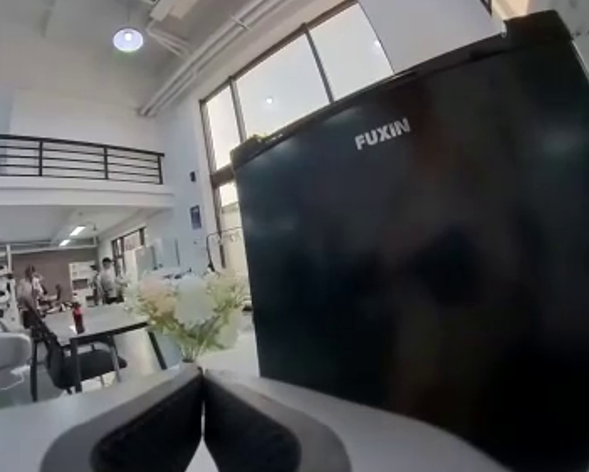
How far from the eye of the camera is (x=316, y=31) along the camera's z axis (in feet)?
11.872

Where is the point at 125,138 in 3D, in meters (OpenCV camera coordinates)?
(-3.413, -2.145, 4.323)

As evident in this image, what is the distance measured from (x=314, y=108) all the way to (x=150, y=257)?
4.407 m

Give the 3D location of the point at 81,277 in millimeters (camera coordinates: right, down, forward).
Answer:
(-6182, 1264, 5653)

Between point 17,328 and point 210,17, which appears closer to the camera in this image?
point 17,328

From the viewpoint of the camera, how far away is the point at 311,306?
27.3 centimetres

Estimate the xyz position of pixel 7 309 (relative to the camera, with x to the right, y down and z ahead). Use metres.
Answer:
(-4.047, 1.112, 2.042)

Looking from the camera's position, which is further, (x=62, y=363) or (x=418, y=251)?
(x=62, y=363)

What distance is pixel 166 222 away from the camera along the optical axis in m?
5.053

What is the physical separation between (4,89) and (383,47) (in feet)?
20.640

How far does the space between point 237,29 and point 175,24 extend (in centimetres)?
151.0

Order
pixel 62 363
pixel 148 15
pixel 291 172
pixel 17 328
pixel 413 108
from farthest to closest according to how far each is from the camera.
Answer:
pixel 148 15
pixel 17 328
pixel 62 363
pixel 291 172
pixel 413 108

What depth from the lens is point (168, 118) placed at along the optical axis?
4950 mm

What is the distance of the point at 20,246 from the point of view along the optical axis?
4275mm

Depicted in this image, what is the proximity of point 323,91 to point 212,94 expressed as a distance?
2.493 m

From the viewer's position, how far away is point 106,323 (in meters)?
1.325

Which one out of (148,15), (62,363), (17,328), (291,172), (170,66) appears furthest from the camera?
(170,66)

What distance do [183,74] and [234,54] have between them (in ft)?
3.619

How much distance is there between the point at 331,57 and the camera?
3541 millimetres

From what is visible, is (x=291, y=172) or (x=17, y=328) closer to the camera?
(x=291, y=172)

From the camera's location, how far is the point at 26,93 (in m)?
2.582

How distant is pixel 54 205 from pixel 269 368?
4.563m

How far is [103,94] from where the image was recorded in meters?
3.920
